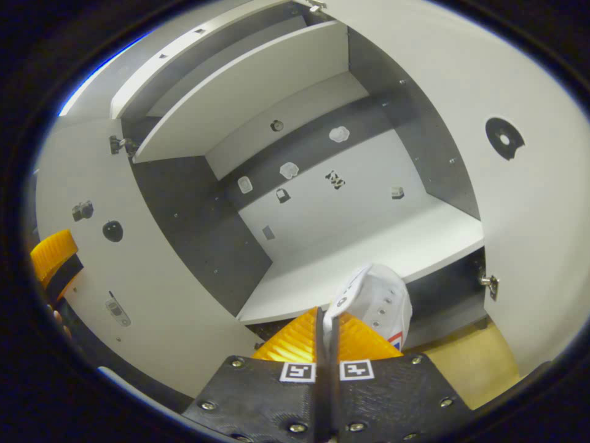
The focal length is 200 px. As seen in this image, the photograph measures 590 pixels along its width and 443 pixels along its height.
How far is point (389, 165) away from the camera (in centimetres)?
44.2

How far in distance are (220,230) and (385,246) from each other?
1.317ft

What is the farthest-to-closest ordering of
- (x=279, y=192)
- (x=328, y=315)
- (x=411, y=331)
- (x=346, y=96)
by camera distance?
(x=279, y=192), (x=346, y=96), (x=411, y=331), (x=328, y=315)

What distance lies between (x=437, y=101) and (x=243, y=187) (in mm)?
537

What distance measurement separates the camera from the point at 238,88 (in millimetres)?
310

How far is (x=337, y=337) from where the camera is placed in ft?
0.308

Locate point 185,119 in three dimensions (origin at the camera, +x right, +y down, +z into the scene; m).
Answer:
(-0.238, -0.238, 0.319)

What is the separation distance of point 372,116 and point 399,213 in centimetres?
28.8

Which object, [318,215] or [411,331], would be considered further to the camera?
[318,215]

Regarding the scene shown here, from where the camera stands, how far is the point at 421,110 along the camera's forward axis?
0.664 ft

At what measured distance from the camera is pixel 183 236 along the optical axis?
1.250ft

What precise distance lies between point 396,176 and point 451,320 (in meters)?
0.413

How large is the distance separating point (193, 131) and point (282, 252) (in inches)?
18.70

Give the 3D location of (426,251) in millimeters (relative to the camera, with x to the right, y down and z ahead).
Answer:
(196, 51, 250)

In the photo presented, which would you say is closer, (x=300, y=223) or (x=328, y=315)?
(x=328, y=315)

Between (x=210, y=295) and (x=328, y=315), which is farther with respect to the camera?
(x=210, y=295)

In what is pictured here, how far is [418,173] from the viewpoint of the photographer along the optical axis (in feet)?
1.373

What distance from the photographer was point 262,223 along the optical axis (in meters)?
0.606

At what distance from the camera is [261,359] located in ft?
0.227

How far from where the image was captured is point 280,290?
0.418 meters

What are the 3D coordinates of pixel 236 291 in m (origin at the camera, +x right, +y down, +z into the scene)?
(-0.143, 0.185, 0.436)

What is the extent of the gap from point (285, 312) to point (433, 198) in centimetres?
43.2

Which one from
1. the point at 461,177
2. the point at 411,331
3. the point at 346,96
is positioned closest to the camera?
the point at 461,177
